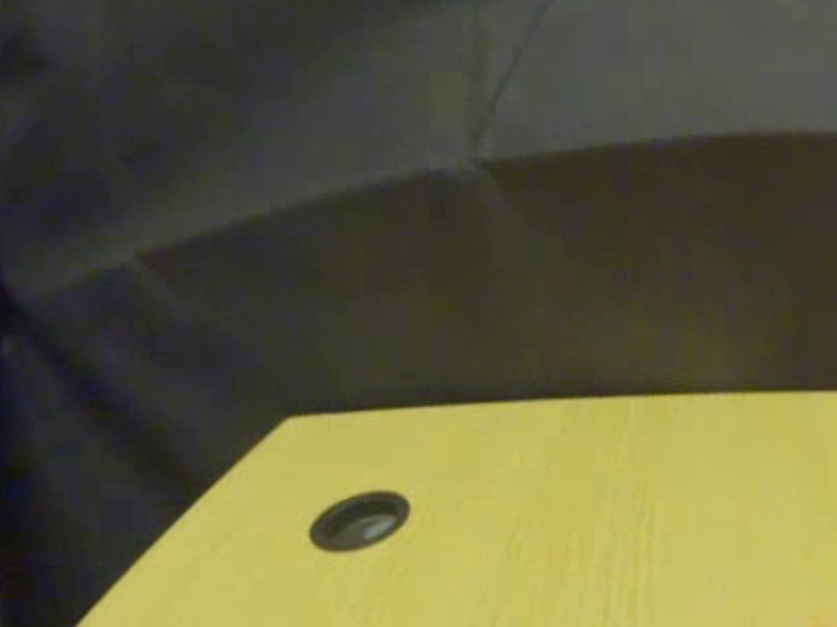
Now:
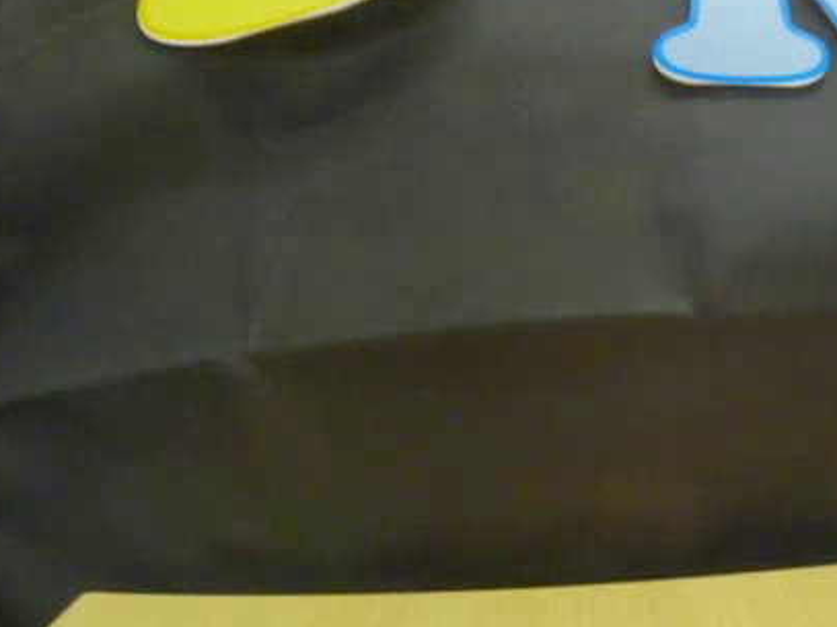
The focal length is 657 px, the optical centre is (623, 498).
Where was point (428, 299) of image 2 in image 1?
[703, 109]
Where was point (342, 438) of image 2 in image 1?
[604, 243]
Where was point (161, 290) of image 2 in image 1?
[390, 102]
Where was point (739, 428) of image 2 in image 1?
out of view
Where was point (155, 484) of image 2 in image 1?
[376, 297]
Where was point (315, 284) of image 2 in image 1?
[576, 92]
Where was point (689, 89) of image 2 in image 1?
out of view
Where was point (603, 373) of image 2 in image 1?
out of view
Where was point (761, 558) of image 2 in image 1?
out of view
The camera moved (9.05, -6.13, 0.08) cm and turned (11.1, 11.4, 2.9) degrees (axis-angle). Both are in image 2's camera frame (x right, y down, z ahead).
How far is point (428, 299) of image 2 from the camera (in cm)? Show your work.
Match in image 1: (703, 109)
Lens distortion: too large to triangulate
Depth ~ 39.9 cm
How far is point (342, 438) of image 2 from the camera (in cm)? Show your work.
Match in image 1: (604, 243)
Lens distortion: too large to triangulate
Depth ~ 42.4 cm
